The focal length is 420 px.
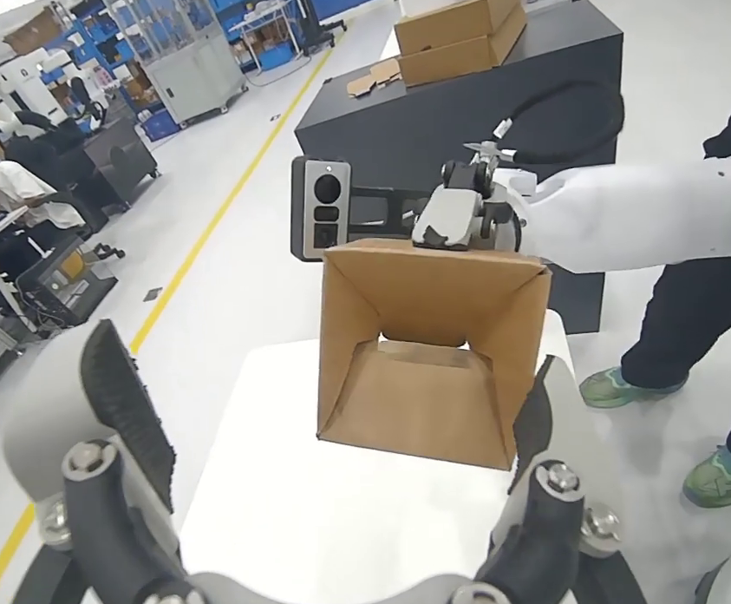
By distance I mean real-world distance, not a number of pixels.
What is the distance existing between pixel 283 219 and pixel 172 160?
109.84 inches

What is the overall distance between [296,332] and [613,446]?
1.259 metres

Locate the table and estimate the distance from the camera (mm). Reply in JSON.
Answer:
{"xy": [244, 433], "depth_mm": 704}

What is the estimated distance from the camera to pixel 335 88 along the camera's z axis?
1.218 m

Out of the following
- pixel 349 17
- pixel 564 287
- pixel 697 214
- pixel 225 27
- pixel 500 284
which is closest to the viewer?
pixel 500 284

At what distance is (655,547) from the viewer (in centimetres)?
95.1

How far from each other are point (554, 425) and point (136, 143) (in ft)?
16.098

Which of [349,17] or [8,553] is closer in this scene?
[8,553]

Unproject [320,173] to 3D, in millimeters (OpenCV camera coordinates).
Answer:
(-28, -79, 261)

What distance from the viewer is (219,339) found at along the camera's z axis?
6.583 feet

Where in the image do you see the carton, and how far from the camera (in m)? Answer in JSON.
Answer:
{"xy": [427, 364], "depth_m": 0.179}

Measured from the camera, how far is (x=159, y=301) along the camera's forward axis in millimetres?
2467

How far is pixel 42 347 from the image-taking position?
253.8 cm

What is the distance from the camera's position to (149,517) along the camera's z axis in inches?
2.84

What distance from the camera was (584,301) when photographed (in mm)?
1367

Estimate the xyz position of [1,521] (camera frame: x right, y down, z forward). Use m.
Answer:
(-1.604, 0.959, 1.559)

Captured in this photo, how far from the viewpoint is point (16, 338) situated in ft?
8.682

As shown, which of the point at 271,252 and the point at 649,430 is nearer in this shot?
the point at 649,430

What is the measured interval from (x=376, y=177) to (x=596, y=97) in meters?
0.505
